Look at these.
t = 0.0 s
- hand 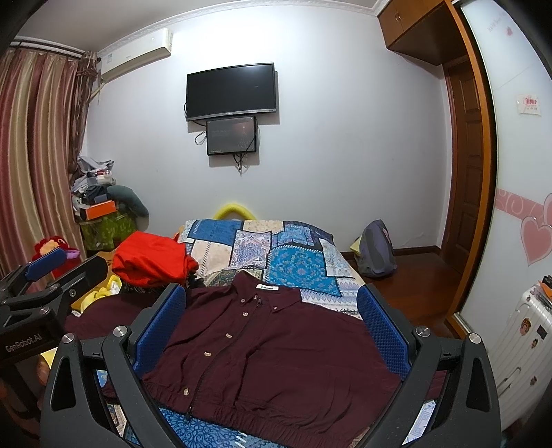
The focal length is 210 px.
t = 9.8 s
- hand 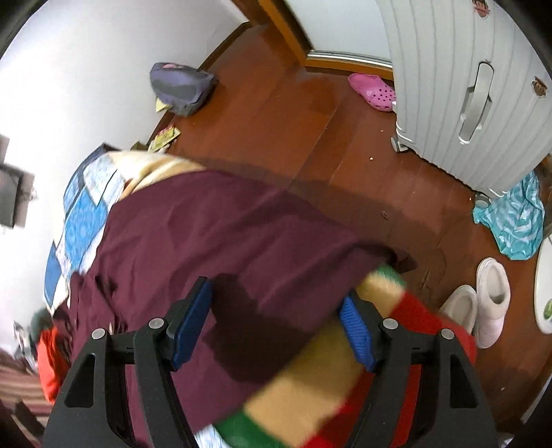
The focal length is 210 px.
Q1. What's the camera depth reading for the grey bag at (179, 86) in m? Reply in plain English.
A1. I'd estimate 0.96 meters.

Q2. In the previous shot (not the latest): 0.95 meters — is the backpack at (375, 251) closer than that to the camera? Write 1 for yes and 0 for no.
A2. 0

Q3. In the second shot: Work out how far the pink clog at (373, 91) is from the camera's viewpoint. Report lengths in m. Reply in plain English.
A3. The camera is 0.52 meters from the pink clog at (373, 91).

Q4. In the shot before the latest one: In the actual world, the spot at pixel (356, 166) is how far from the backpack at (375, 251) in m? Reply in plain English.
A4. Straight line: 0.68 meters.

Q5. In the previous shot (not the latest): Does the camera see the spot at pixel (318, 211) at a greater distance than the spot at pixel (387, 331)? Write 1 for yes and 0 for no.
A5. 1

